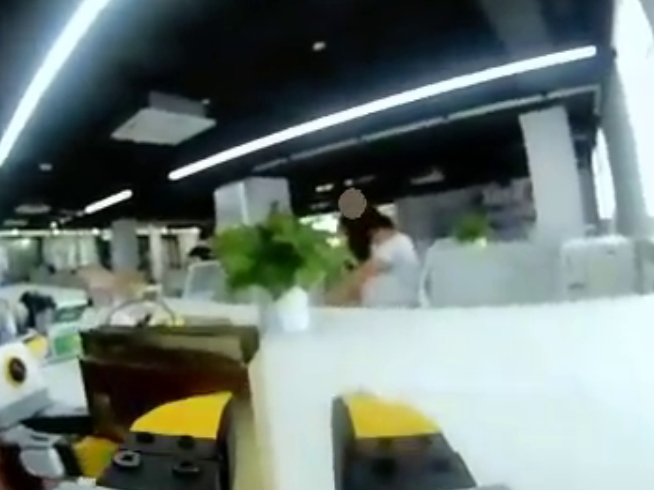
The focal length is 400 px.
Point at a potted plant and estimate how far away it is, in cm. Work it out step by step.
Position in the image: (280, 256)
Opposite edges: (214, 238), (310, 287)
Size in the image = sqrt((310 - 214)^2 + (287 - 238)^2) = 108 px
True size ≈ 28.0 cm
Distance from the camera = focal length * true size / size in the image = 400 * 28.0 / 108 = 103.7 cm
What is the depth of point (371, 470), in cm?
7.4
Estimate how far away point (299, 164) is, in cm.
578.2
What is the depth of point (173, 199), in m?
5.839
